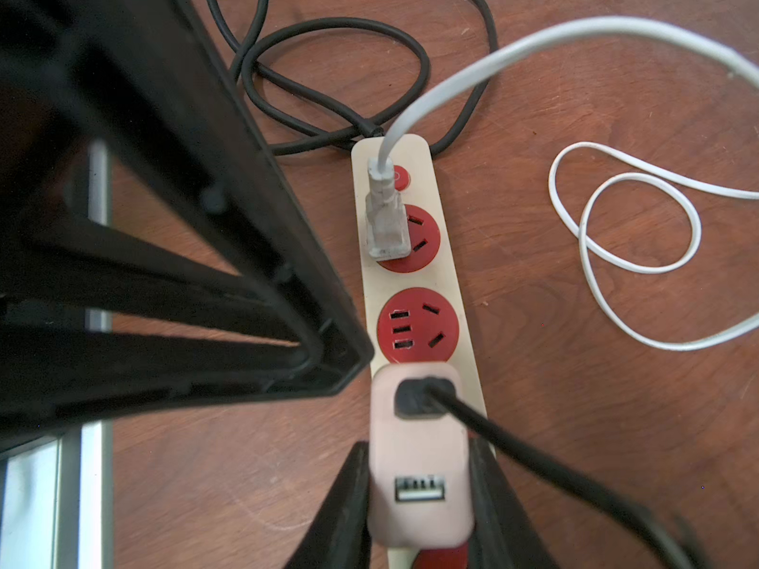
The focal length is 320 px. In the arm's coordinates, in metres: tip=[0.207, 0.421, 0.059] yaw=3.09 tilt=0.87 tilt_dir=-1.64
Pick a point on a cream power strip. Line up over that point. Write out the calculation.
Cream power strip: pixel (413, 329)
Spot straight below the gripper: (424, 461)
Error right in the image ≈ -0.004 m
Error up in the image ≈ 0.045 m
Image right, in the arm's axes = (cos(yaw), sin(yaw)) = (cos(3.09), sin(3.09)) = (-0.999, 0.052)
Image up, in the arm's axes = (-sin(yaw), cos(yaw)) = (-0.052, -0.999)
Move = error right * image right + error up * image up = -0.004 * (-0.999, 0.052) + 0.045 * (-0.052, -0.999) = (0.002, -0.045) m
Goal = tip + move = (0.207, 0.421) + (0.002, -0.045) = (0.209, 0.376) m
Distance to move = sqrt(0.002^2 + (-0.045)^2) = 0.045 m
Lined up to begin with (within 0.02 m)? 0.045 >= 0.02, so no
